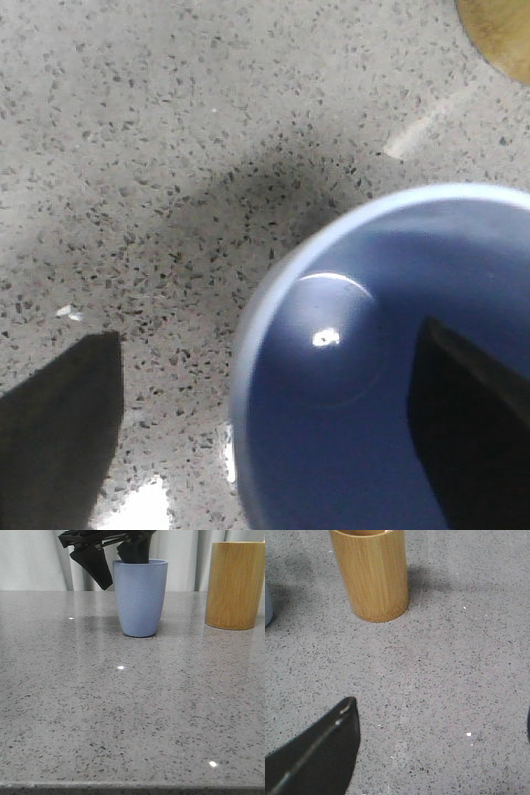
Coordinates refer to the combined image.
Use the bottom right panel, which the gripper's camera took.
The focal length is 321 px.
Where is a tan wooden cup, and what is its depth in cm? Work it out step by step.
Location: (370, 562)
Endpoints: (340, 568), (404, 549)
Size in the image = sqrt((404 - 340)^2 + (568 - 549)^2) = 67 px
Actual size: about 7.6 cm
Depth = focal length * actual size / size in the image = 321 * 7.6 / 67 = 36.4 cm
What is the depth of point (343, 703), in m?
0.105
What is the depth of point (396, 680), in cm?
36.4
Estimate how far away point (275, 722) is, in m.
0.327
